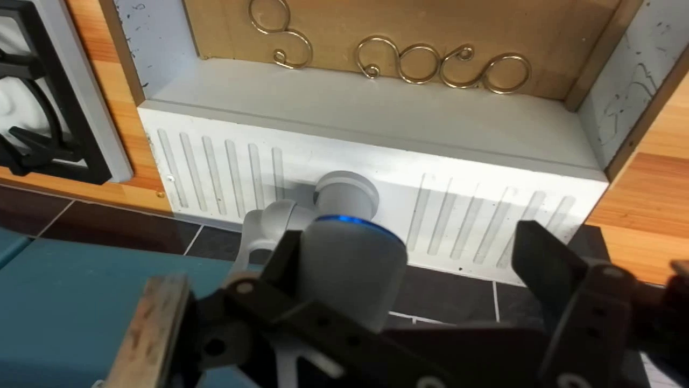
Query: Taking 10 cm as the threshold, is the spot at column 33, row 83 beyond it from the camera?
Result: yes
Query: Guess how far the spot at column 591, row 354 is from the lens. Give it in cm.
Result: 7.6 cm
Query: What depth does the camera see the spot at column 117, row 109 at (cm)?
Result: 29.6 cm
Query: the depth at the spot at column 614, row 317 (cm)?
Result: 8.9 cm
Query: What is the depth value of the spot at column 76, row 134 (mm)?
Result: 288 mm
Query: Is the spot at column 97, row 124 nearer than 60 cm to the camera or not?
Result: yes
